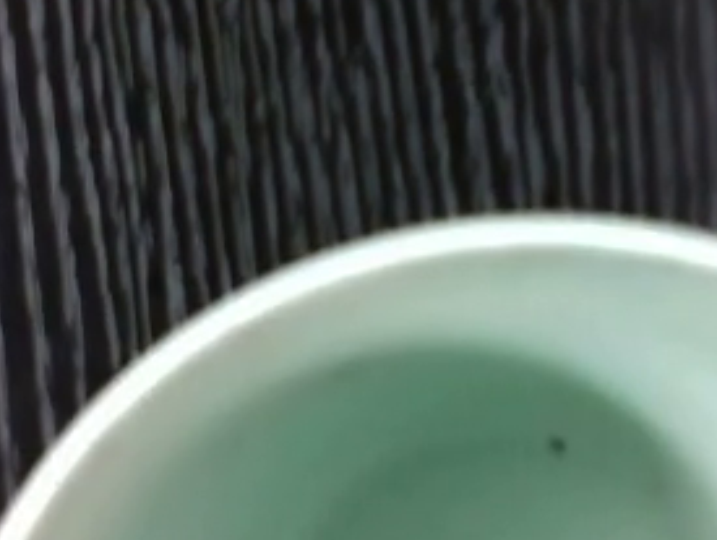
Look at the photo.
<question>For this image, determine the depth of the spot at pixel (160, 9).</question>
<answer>~19.7 cm</answer>
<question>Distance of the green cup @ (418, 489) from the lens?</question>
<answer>~18.7 cm</answer>
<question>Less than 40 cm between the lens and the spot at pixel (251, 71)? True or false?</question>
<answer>True</answer>
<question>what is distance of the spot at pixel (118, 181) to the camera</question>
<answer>~19.5 cm</answer>
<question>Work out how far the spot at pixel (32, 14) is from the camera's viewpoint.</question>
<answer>~19.7 cm</answer>
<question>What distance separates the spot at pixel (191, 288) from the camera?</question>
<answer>~19.4 cm</answer>
